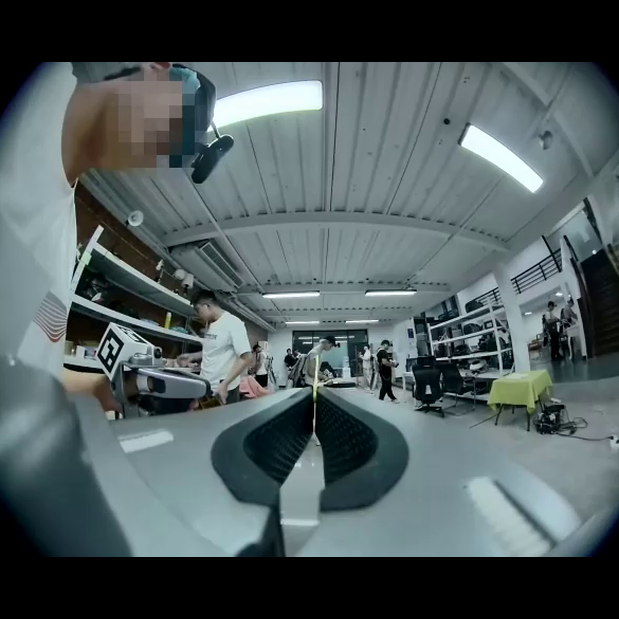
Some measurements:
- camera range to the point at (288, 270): 10.4 feet
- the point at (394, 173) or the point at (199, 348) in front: the point at (394, 173)
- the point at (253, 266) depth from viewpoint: 9.9 feet
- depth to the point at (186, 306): 6.6 feet
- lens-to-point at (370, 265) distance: 9.7 feet
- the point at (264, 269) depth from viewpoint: 10.3 feet
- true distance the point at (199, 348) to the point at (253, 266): 6.1 feet
